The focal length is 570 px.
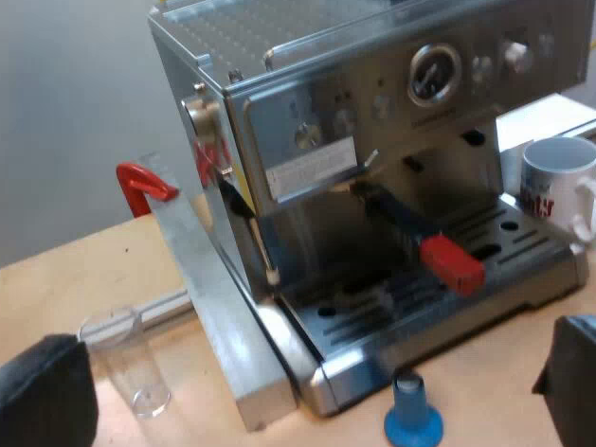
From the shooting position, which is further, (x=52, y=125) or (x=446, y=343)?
(x=52, y=125)

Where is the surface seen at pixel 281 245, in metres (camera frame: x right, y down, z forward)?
(-0.016, 0.023, 0.582)

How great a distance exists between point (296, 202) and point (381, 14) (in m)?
0.144

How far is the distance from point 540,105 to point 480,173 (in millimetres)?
364

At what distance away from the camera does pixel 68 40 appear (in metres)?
1.046

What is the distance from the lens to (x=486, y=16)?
41.8 centimetres

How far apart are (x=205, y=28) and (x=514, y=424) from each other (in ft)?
1.389

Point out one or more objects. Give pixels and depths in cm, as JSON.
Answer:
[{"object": "dark handle", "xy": [406, 224], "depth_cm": 42.7}, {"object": "drip tray", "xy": [372, 309], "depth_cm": 55.8}, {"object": "bench", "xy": [78, 281], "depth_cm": 79.3}, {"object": "blue tamper", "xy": [414, 425], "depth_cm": 47.8}]

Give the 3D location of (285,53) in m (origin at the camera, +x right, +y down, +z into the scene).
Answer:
(-0.008, -0.111, 0.380)

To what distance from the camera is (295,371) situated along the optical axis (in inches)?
20.53

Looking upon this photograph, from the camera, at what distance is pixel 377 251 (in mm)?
627

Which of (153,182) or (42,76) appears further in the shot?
(42,76)

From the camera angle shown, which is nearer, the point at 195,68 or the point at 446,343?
the point at 195,68

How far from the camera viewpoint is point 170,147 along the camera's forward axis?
3.820 ft

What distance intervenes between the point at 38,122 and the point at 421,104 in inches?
33.74

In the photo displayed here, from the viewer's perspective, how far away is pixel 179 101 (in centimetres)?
55.4

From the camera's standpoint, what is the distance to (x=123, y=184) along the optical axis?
87.3 centimetres

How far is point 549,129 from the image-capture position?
86.9 centimetres
